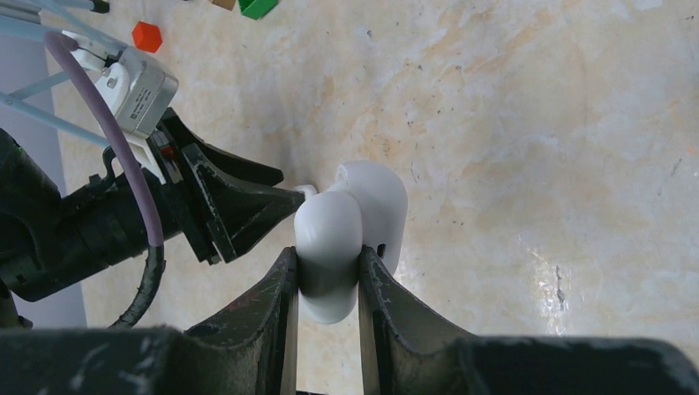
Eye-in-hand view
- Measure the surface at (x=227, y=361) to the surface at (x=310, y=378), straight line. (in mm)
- 366 mm
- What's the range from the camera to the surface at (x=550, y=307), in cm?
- 24.3 cm
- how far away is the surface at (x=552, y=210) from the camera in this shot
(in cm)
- 23.9 cm
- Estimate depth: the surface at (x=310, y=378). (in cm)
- 37.3 cm
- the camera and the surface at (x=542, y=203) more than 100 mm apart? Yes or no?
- Yes
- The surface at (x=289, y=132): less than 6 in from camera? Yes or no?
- No
